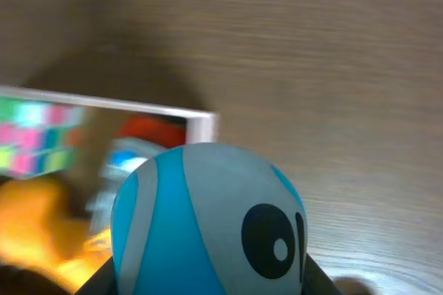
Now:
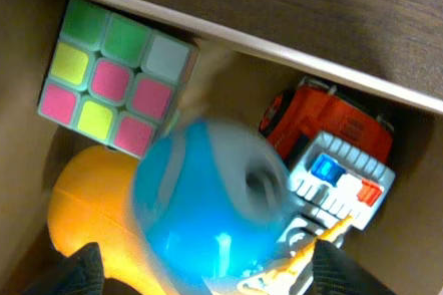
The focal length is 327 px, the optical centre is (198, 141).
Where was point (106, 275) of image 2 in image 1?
[16, 262]
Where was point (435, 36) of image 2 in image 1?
[218, 66]
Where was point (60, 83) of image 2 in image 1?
out of view
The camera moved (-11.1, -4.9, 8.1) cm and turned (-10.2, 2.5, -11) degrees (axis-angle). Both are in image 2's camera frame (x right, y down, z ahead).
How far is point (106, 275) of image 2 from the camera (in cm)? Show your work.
Match in image 1: (16, 262)
Lens distortion: small
Corrected for the turn = (16, 262) rotated by (10.2, -2.5, 11) degrees = (-10, 165)
Disparity in x = -10 - 106 = -116 px
Pixels from centre = -10 - 198 = -208 px
Depth = (focal length × move right - pixels from centre × move ahead) / disparity = (327 × (-11.1) - (-208) × 8.1) / (-116) = (-3629.7 - (-1684.8)) / (-116) = -1944.9 / (-116) = 16.8 cm
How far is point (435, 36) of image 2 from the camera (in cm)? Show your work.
Match in image 1: (218, 66)
Lens distortion: small
Corrected for the turn = (218, 66) rotated by (10.2, -2.5, 11) degrees = (225, 6)
Disparity in x = 225 - 435 = -210 px
Pixels from centre = 225 - 198 = 27 px
Depth = (focal length × move right - pixels from centre × move ahead) / disparity = (327 × (-11.1) - 27 × 8.1) / (-210) = (-3629.7 - 218.7) / (-210) = -3848.4 / (-210) = 18.3 cm
